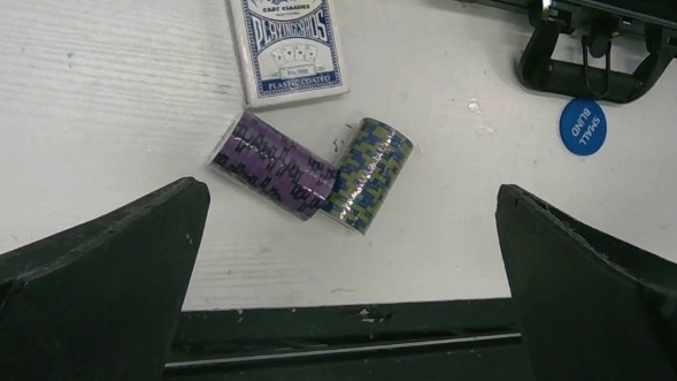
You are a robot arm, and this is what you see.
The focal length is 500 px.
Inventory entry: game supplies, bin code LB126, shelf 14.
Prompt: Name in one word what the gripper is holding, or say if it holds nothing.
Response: Nothing

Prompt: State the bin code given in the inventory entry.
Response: The bin code is LB126.

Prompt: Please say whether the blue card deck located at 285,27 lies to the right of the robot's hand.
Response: Nope

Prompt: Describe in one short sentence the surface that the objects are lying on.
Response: The objects are on a whitish, slightly marked tabletop.

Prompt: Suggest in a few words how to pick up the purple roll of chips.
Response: Grip gently across its sides.

